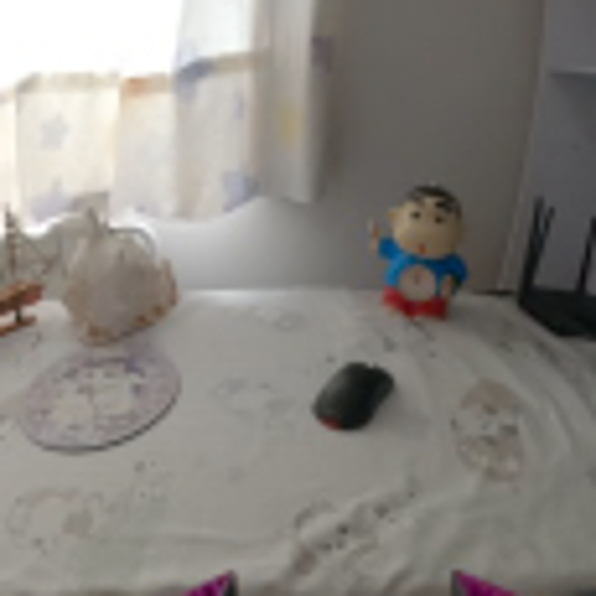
1. Work out how far the white patterned tablecloth seen at 261,479 is from the camera's viewpoint. Give it in cm. A rough figure will do. Say it as you would aloud.
Forty-two centimetres
2. Taking depth into account, what's the distance between the small dark mouse seen at 355,396 and the doll seen at 427,251? Give it in cm. A rough figure will do. Say it as you would aloud.
Twenty-eight centimetres
3. Where along the depth axis is the small dark mouse seen at 355,396, counting from the camera? Give it in cm. A rough figure will do. Say it as you would aloud.
Fifty-one centimetres
